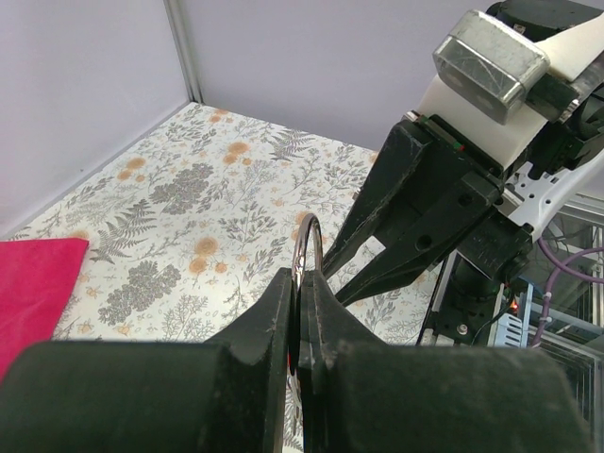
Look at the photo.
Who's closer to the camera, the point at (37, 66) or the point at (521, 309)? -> the point at (521, 309)
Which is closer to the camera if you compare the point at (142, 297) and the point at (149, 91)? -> the point at (142, 297)
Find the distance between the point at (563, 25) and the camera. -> 18.9 cm
